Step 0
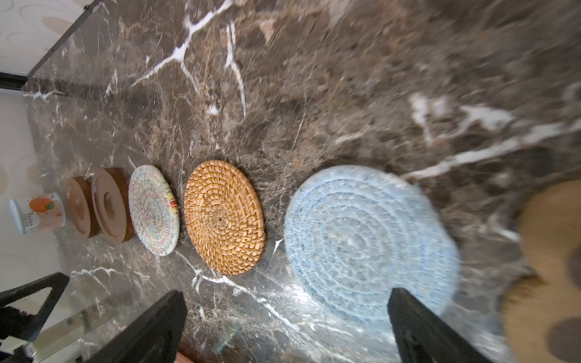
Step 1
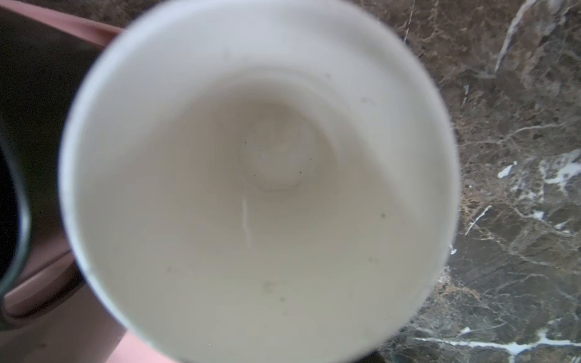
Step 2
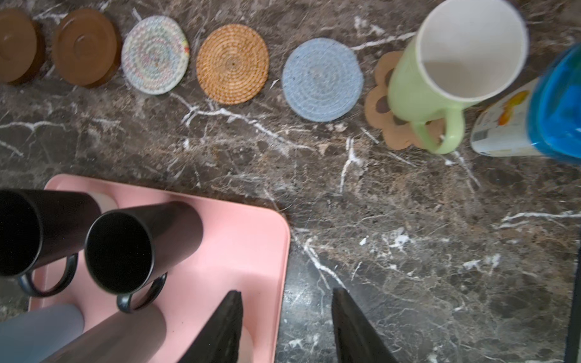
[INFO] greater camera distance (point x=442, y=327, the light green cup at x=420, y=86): point x=442, y=327
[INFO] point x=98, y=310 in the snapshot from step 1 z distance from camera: 0.148 metres
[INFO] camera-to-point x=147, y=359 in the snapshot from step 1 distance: 0.186 metres
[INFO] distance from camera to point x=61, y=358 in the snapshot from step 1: 0.121 metres
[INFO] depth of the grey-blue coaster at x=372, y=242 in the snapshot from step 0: 0.134 metres
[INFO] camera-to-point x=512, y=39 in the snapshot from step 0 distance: 0.096 metres
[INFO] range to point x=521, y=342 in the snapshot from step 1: 0.204 metres
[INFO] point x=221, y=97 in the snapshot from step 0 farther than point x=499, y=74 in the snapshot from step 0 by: 0.087 metres
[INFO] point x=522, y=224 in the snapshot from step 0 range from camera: 0.101 metres
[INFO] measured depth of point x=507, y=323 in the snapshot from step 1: 0.197 metres
